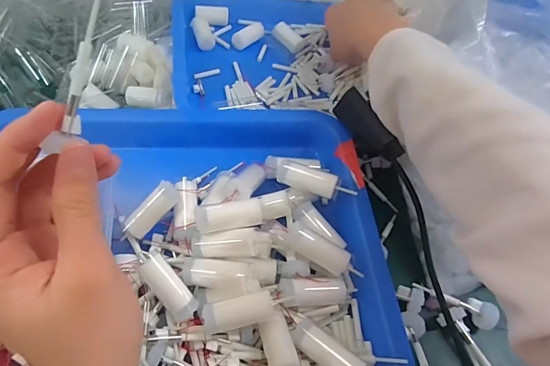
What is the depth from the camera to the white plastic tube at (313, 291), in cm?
28.0
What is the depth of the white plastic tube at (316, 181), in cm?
31.1
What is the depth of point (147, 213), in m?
0.285
